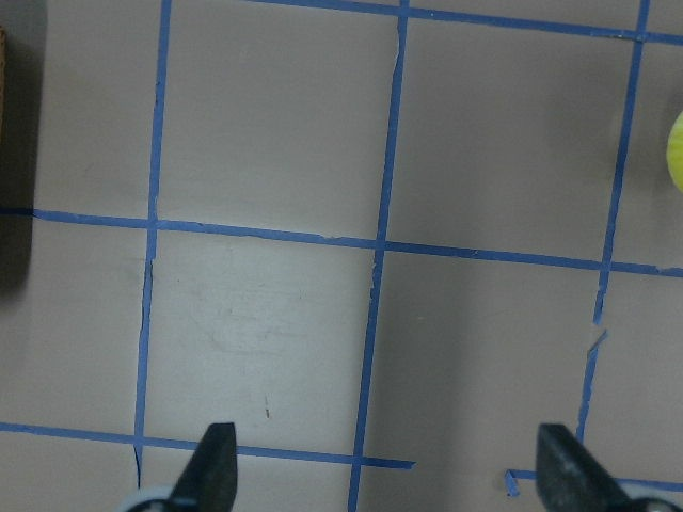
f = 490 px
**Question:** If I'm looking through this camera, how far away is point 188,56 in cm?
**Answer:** 50.2 centimeters

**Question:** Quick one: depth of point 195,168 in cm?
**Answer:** 51.2 centimeters

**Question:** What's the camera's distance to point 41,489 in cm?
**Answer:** 54.2 centimeters

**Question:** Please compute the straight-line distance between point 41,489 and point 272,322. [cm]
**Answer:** 31.8 centimeters

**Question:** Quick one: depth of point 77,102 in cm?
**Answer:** 50.5 centimeters

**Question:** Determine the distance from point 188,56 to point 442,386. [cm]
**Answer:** 43.5 centimeters

